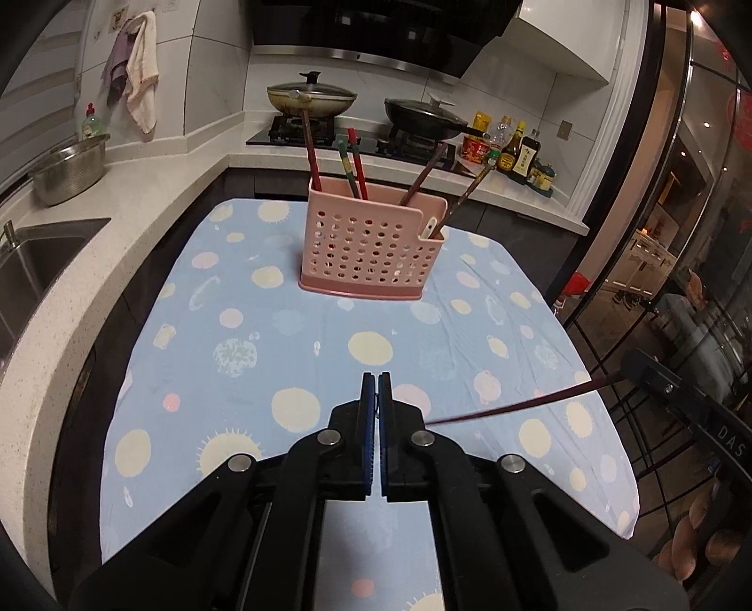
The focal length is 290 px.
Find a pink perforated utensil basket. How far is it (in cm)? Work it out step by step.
Pixel: (361, 249)
Endpoints: (305, 232), (440, 249)
Size in the image = √((440 - 305)² + (249 - 232)²) = 136 px
True size ≈ 17.8 cm
Depth = focal length × true size / size in the image = 290 × 17.8 / 136 = 38.0 cm
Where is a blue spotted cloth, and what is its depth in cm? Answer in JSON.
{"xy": [244, 361], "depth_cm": 28.7}
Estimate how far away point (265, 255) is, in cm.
42.6
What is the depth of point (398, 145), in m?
0.93
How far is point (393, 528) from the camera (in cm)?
20.0
